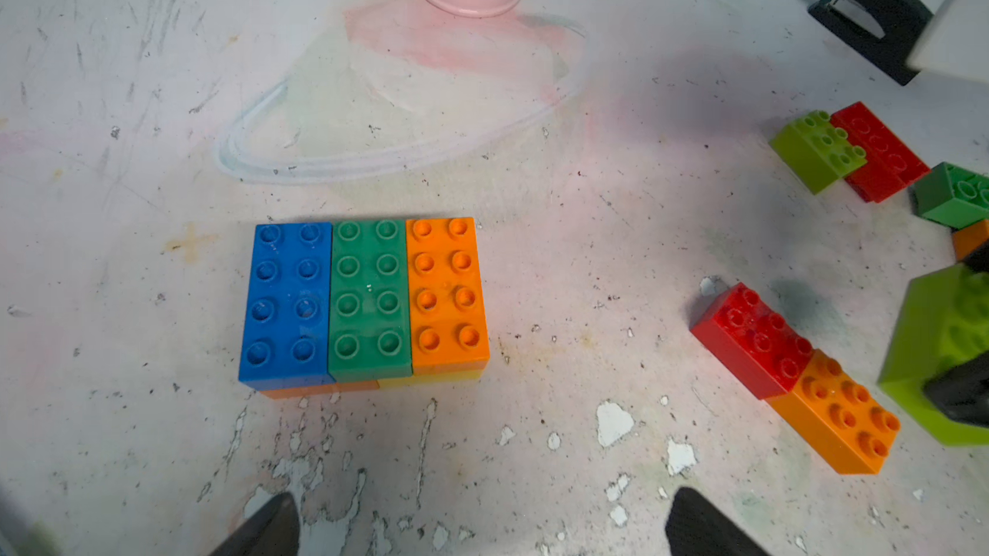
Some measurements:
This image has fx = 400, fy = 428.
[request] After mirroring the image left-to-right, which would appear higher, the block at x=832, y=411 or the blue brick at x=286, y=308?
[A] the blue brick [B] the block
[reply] [A]
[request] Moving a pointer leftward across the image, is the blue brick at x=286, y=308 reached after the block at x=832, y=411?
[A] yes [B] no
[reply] [A]
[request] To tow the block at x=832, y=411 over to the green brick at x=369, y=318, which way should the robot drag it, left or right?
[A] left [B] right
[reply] [A]
